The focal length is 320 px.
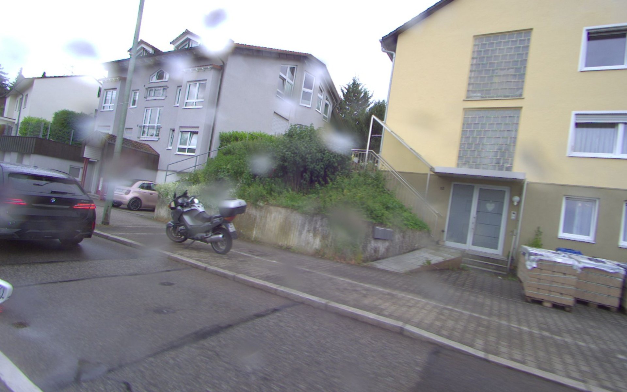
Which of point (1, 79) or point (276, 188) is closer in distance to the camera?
point (276, 188)

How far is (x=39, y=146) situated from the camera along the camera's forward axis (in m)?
22.3

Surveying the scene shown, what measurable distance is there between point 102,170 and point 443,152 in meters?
20.8

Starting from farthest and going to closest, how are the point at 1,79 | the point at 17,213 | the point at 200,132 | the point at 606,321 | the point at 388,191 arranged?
the point at 1,79 > the point at 200,132 > the point at 388,191 > the point at 606,321 > the point at 17,213

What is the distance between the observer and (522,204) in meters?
11.1

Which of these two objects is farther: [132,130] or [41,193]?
[132,130]

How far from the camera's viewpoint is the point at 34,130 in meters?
24.0

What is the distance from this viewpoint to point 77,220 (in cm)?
601

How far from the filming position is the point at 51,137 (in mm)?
24376

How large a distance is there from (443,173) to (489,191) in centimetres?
173

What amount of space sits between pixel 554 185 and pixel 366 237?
6.98m

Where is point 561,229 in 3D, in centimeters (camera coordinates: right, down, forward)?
(820, 78, 1071)

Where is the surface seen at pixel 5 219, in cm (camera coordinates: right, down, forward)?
(-483, 22, 503)

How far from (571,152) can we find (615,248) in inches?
124

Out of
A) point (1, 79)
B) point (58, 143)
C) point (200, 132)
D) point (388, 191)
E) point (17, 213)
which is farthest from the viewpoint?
point (1, 79)

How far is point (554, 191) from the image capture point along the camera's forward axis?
10789 millimetres

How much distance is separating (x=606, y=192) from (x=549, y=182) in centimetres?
152

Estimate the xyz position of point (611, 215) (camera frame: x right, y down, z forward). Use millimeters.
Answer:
(9233, 319, 10040)

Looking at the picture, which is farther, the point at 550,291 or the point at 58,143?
the point at 58,143

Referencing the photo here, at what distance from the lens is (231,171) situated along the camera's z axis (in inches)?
477

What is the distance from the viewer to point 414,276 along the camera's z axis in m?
8.18

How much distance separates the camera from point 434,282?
7769 mm

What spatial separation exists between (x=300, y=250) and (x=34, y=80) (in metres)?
35.1
